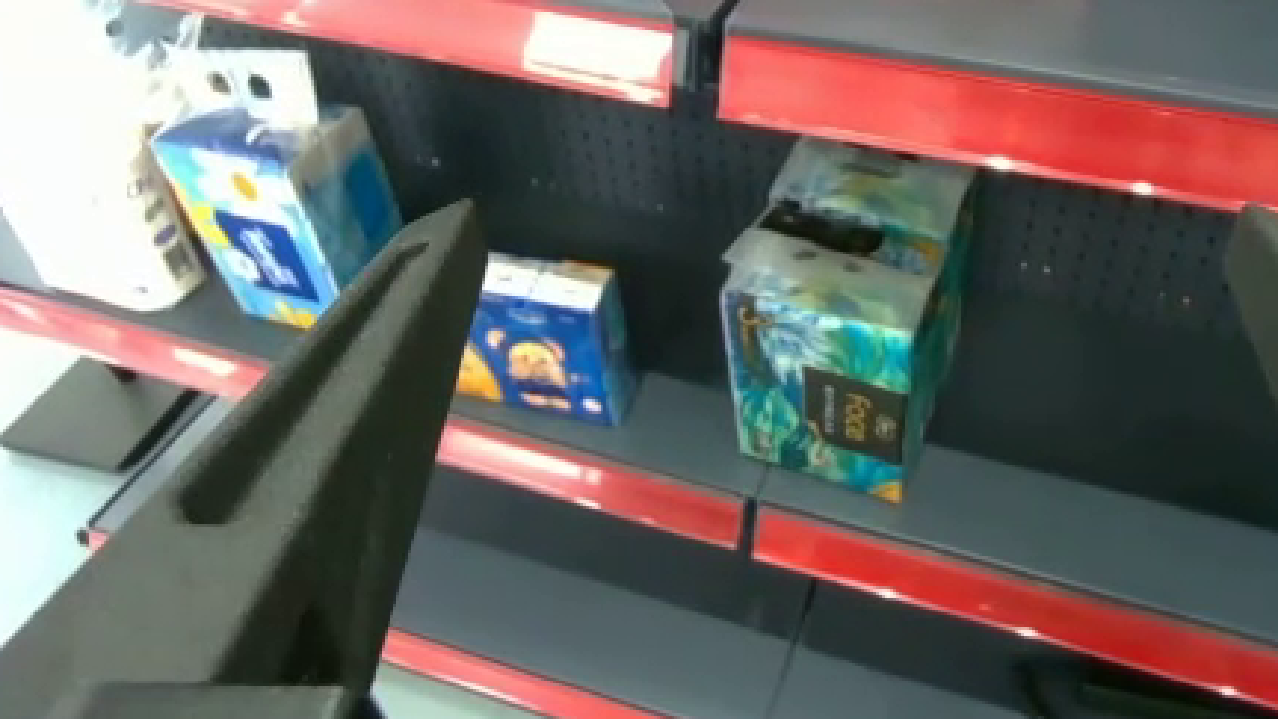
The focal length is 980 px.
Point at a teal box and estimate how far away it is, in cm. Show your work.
Position in the image: (288, 196)
Endpoints: (206, 243), (375, 151)
Span in the image = sqrt((375 - 206)^2 + (243 - 151)^2) = 192 px
Real span ≈ 15.0 cm
Depth = focal length * real span / span in the image = 980 * 15.0 / 192 = 76.6 cm
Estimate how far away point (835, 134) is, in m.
0.448
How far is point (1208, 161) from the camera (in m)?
0.410
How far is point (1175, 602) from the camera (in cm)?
66.5
